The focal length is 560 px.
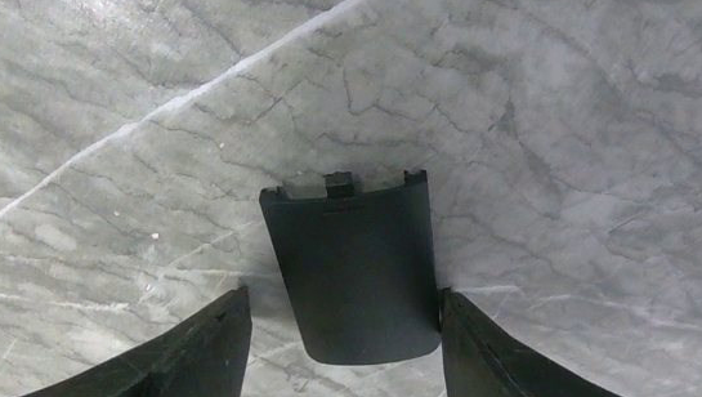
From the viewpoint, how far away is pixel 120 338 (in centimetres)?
16.2

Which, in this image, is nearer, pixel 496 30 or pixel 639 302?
pixel 496 30

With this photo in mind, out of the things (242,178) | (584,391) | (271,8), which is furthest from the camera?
(242,178)

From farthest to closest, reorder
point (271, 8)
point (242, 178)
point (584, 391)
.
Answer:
point (242, 178) → point (271, 8) → point (584, 391)

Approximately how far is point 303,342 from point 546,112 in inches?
3.51

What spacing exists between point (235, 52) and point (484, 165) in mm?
59

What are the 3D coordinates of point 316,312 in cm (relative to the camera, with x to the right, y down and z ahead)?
(-0.9, 3.0, 14.5)

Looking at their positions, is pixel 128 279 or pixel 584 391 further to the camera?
pixel 128 279

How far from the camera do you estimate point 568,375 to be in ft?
0.29

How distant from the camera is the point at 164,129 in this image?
12.4 cm

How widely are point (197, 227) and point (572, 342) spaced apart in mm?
109

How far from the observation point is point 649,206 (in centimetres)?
13.0

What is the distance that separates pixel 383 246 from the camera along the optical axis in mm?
132

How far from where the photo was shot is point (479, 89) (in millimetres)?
116

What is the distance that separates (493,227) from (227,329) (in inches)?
2.64

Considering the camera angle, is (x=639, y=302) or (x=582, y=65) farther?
(x=639, y=302)

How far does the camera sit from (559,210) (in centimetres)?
13.2

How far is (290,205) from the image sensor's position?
0.13m

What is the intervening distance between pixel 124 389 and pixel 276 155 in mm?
62

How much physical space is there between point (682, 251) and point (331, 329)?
9.2cm

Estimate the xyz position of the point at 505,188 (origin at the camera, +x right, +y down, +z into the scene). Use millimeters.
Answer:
(36, -2, 129)

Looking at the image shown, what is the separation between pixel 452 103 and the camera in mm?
118

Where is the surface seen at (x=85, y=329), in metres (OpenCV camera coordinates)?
(-0.076, 0.038, 0.160)
